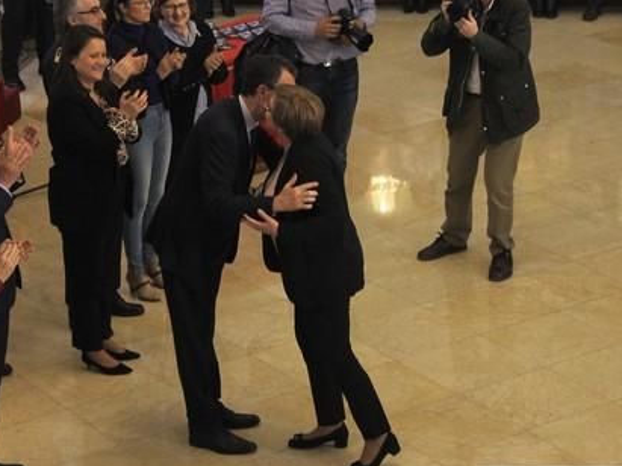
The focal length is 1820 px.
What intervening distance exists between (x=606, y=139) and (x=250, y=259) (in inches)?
97.1

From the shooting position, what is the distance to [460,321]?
775 cm

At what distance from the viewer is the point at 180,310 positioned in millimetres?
6520

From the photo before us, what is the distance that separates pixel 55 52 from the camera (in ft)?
24.2

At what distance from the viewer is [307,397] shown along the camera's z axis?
712 centimetres

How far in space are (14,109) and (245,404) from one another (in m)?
3.55

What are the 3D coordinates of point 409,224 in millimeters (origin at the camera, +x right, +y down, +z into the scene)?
(477, -40, 8815)

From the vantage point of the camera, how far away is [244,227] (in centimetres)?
874

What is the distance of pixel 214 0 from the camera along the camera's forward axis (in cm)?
1324

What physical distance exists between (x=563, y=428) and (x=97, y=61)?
7.30 feet

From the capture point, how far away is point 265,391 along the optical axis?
282 inches

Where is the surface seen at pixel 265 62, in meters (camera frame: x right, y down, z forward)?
(-0.16, -0.59, 6.27)

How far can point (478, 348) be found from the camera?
294 inches

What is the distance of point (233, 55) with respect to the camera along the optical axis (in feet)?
31.5

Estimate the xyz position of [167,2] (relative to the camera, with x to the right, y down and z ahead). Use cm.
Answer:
(-61, -98, 770)

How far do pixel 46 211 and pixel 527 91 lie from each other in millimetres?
2574

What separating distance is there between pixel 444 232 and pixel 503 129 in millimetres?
715

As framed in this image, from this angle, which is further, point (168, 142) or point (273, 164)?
point (168, 142)

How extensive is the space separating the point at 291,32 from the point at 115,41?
1.02 metres
